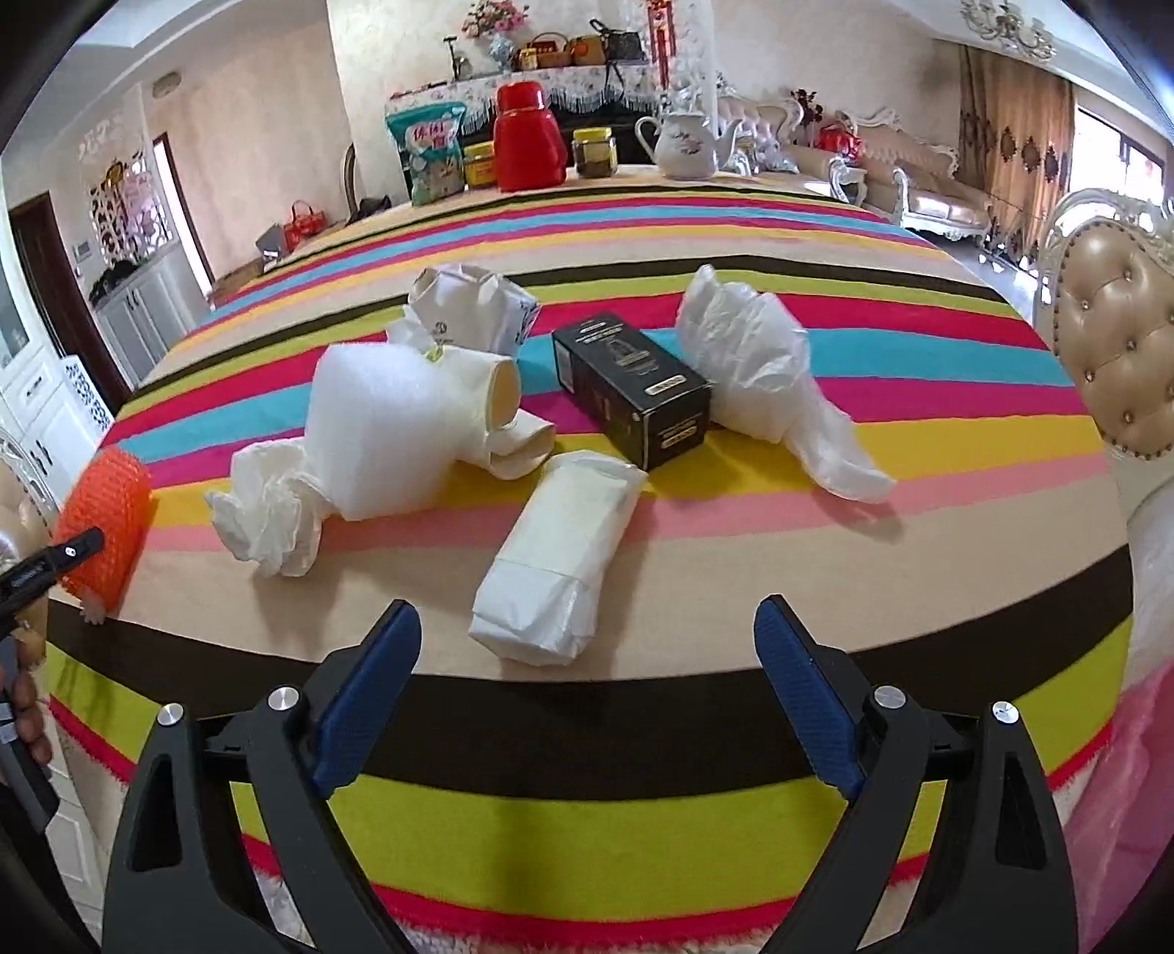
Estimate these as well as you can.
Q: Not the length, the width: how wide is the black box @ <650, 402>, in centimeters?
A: Maybe 4.9 centimeters.
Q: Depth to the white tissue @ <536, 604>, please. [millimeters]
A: It's about 143 millimeters away.
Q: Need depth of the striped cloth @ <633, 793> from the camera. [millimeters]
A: Maybe 120 millimeters.
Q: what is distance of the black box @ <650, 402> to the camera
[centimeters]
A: Looks like 18.9 centimeters.
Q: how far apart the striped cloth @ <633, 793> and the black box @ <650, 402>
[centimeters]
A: It comes to 15.1 centimeters.
